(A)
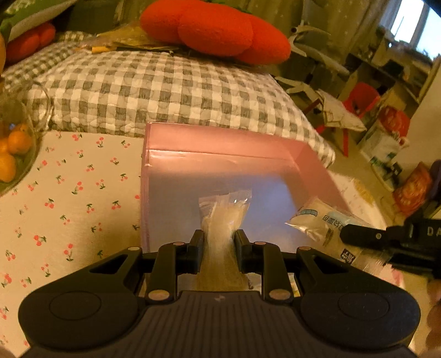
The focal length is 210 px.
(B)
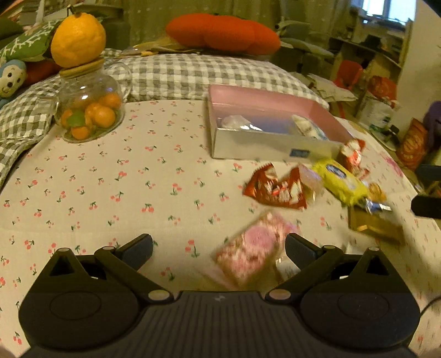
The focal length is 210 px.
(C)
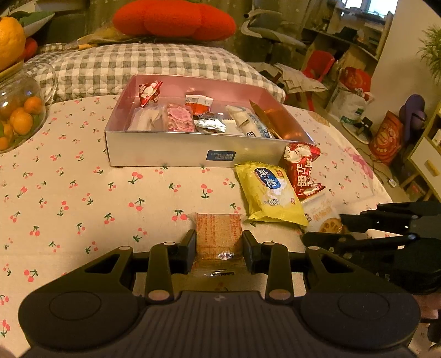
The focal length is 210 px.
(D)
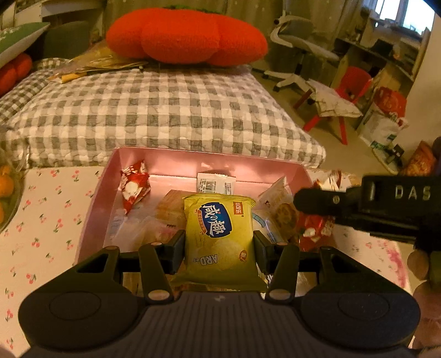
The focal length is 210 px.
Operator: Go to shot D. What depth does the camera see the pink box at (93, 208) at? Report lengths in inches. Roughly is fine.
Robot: The camera is 7 in from the pink box at (93, 208).
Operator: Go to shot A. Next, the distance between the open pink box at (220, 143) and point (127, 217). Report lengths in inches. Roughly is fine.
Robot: roughly 6 in
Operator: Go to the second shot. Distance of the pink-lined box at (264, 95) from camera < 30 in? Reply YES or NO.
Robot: YES
